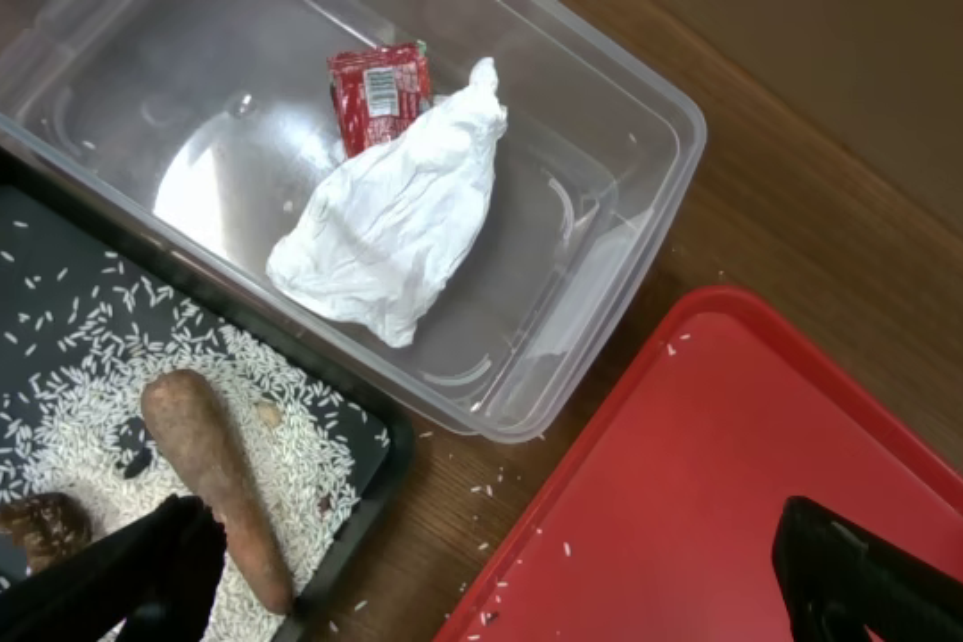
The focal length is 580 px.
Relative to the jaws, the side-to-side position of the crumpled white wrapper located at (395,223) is 2.1 inches to the left.
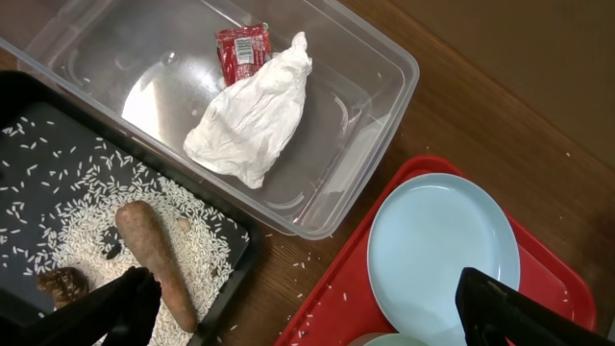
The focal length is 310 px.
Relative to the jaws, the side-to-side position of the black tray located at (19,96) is 10.5 inches to the left.
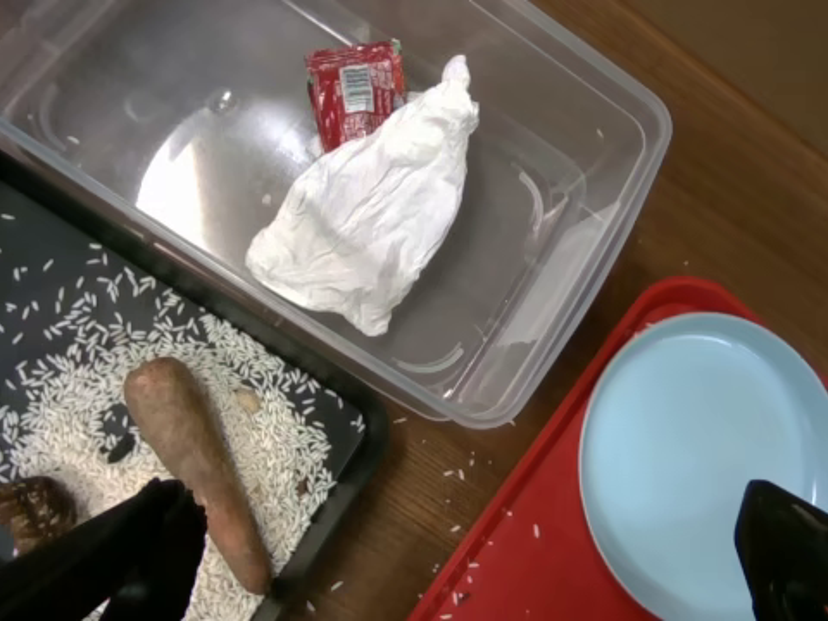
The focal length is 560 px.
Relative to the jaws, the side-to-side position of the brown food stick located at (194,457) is 5.1 inches to the left.
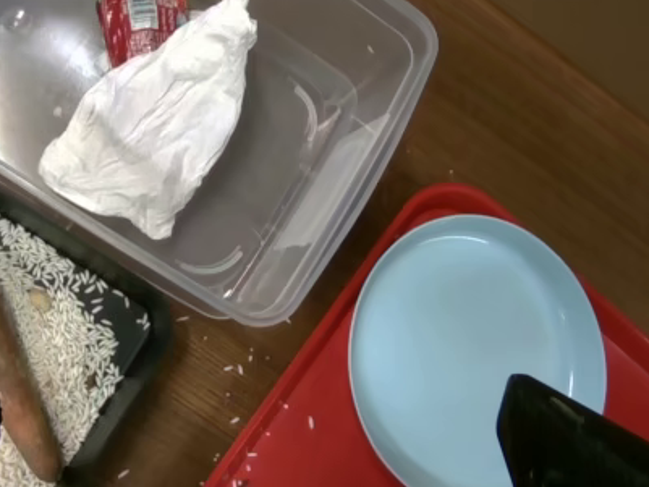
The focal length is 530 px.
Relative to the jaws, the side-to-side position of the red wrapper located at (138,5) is 2.6 inches to the left.
